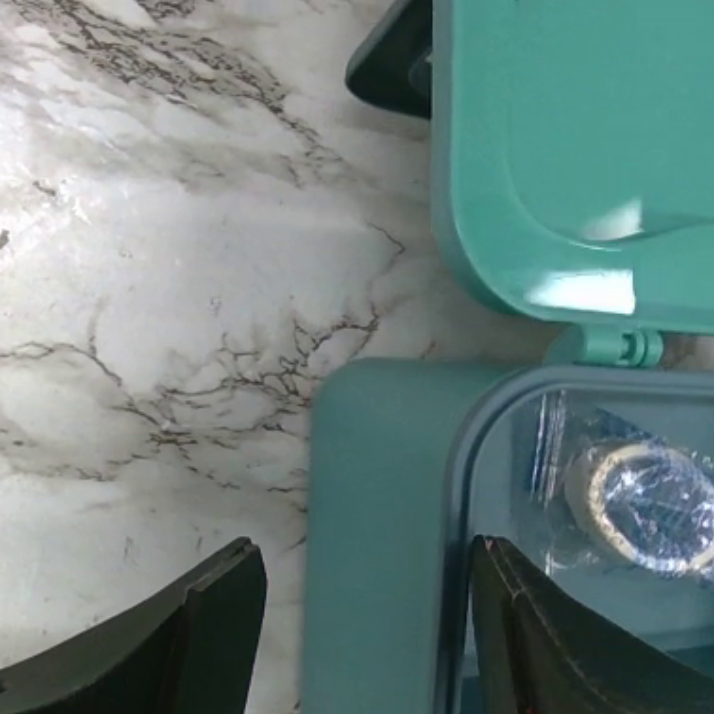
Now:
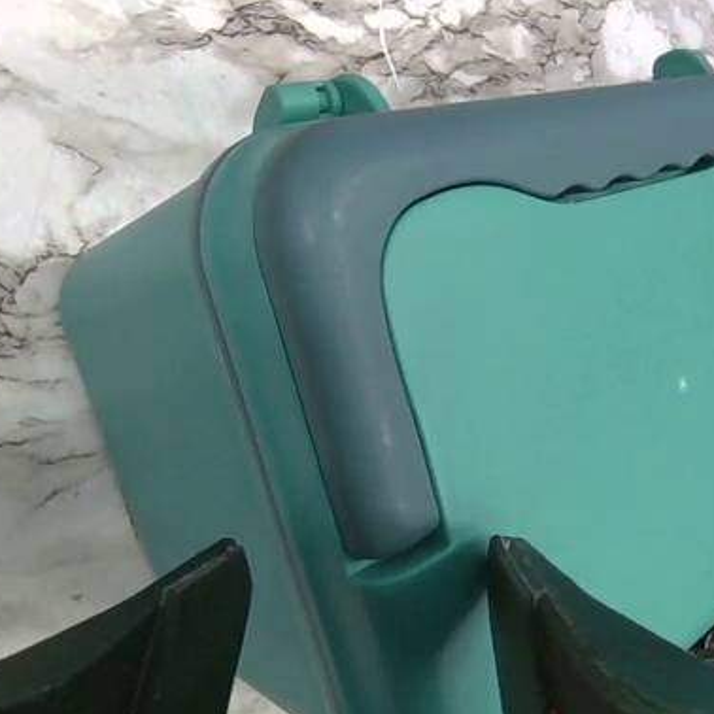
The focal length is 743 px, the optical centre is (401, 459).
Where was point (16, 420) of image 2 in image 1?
[287, 469]
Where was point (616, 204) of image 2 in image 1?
moved
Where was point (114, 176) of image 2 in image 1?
[412, 257]
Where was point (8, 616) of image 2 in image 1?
hidden
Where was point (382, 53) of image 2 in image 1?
hidden
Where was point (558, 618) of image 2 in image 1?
on the gripper
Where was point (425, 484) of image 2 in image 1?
hidden
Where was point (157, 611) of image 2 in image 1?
on the gripper
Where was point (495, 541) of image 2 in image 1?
on the gripper
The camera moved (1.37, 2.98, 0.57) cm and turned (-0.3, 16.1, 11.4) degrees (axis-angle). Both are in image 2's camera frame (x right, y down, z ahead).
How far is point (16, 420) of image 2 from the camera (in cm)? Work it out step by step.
Match in image 1: (287, 469)
Lens distortion: small
With the camera's turn undone = (287, 469) rotated by (0.3, -16.1, -11.4) degrees = (63, 512)
Parallax in y = 512 - 420 = 92 px
Pixels from centre = 512 - 459 = 53 px
Depth = (focal length · move down - pixels from centre · move ahead) / parallax = (743 · 2.98 - 53 · 0.57) / 92 = (2214.14 - 30.21) / 92 = 2183.93 / 92 = 23.7 cm
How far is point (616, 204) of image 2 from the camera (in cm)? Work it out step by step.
Match in image 1: it moved, so can't triangulate
Estimated depth ≈ 17.0 cm
